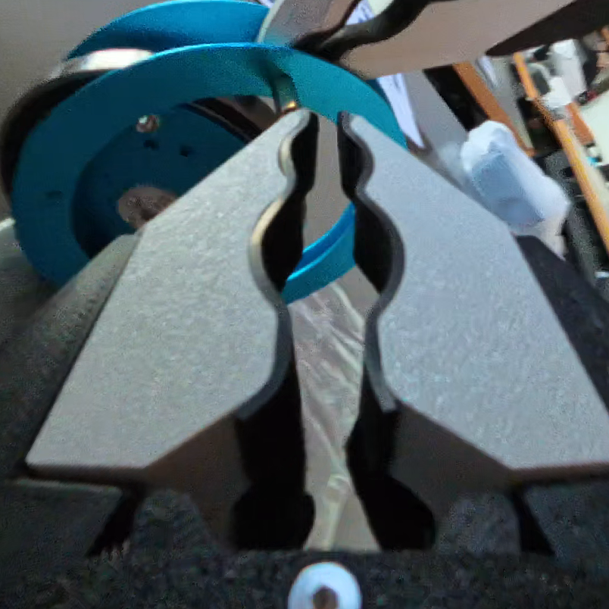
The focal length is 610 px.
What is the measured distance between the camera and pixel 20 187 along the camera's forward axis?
6.46 inches

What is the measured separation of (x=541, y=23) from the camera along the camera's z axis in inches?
6.37

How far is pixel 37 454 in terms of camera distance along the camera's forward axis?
0.071m

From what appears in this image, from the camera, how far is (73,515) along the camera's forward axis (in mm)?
66

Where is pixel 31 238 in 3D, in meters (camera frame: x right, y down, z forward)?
(-0.077, -0.021, 0.178)

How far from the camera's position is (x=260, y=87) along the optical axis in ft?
0.501

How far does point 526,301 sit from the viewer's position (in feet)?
0.274

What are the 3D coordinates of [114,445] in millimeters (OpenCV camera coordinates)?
(-20, 14, 71)

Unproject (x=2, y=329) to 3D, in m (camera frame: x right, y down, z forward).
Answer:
(-0.088, 0.004, 0.190)

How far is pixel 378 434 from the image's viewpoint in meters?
0.080

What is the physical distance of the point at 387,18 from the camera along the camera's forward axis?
157 mm

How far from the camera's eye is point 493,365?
0.076 metres
